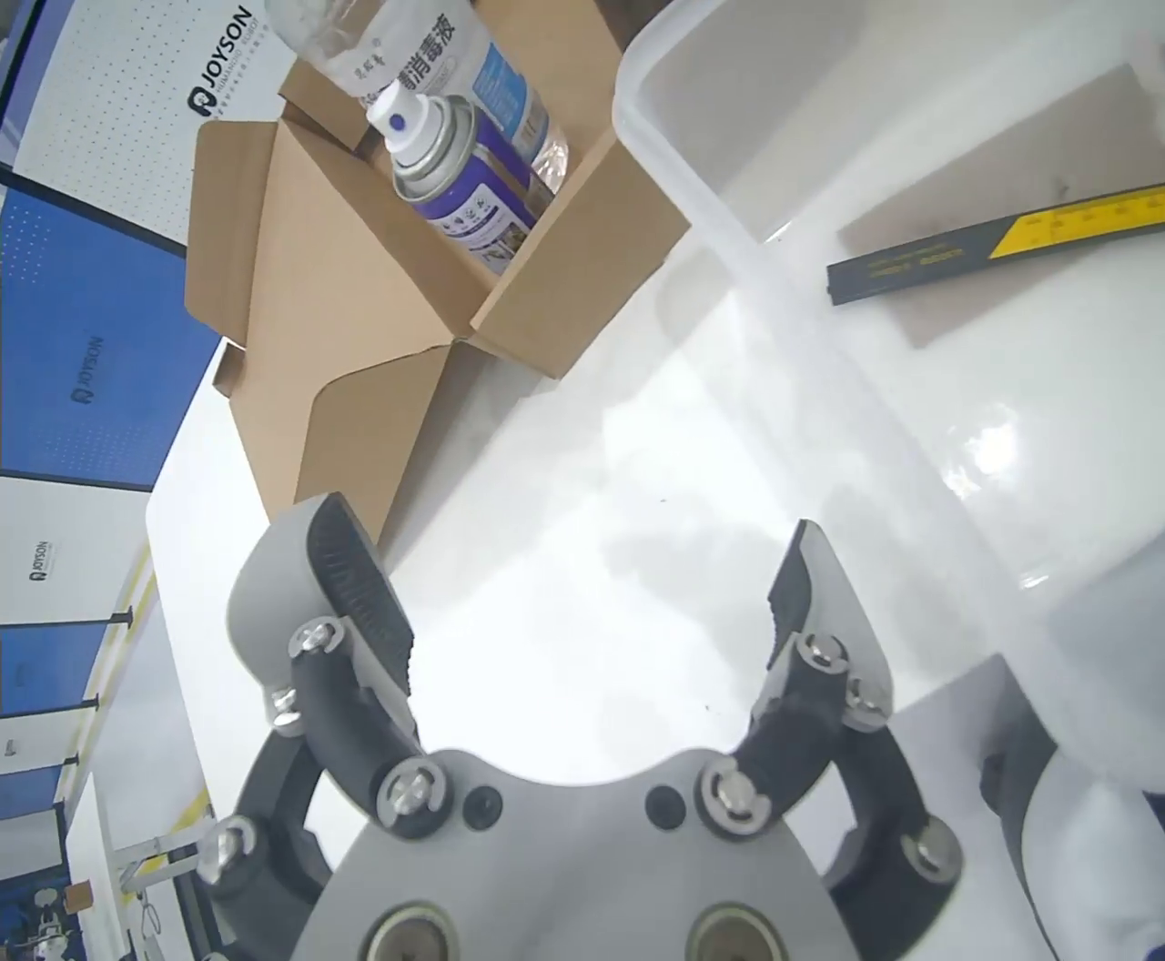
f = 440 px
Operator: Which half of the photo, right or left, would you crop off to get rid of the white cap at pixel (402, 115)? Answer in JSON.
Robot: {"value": "left"}
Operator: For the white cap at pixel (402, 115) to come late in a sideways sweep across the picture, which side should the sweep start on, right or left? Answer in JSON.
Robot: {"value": "right"}
